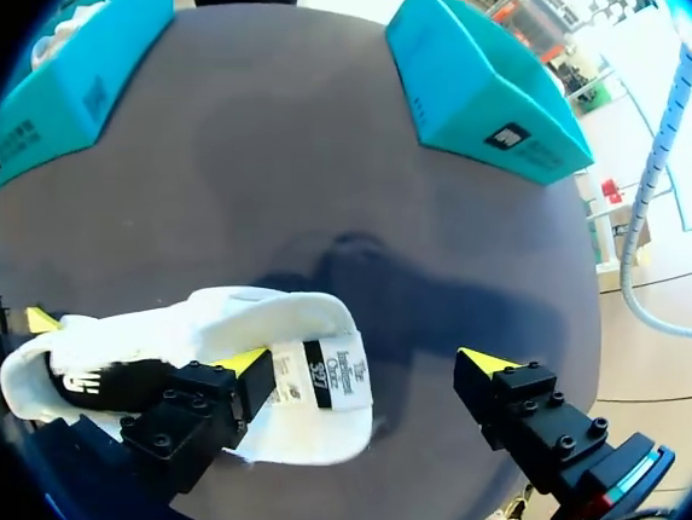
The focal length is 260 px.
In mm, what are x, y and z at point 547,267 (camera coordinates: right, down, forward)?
(362, 14, 353)

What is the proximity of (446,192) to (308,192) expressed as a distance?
171mm

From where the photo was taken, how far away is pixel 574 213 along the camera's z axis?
45.7cm

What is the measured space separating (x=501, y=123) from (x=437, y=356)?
285 millimetres

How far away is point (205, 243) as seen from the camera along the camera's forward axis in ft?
0.64

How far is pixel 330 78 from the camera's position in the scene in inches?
10.53

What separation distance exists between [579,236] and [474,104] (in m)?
0.53

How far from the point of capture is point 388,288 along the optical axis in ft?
0.79

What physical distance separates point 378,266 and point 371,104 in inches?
8.15

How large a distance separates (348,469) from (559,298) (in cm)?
46.3

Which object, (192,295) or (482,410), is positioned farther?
(192,295)

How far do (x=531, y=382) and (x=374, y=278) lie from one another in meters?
0.18

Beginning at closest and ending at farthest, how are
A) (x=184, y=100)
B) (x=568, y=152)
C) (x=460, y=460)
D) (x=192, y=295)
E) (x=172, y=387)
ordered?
(x=172, y=387) < (x=192, y=295) < (x=184, y=100) < (x=460, y=460) < (x=568, y=152)

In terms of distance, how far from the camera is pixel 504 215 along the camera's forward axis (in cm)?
32.6

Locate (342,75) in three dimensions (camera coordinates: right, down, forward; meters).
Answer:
(-0.010, -0.245, 0.275)

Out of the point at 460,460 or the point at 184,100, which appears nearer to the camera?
the point at 184,100

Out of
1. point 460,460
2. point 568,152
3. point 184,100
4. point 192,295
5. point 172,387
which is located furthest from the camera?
point 568,152

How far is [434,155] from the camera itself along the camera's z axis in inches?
11.68

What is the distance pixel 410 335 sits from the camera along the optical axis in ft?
0.79

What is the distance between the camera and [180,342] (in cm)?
16.7

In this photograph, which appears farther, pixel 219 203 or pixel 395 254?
pixel 395 254

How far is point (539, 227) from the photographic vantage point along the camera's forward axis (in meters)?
0.36

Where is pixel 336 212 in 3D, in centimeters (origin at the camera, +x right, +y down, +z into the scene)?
(-0.9, -4.5, 23.8)
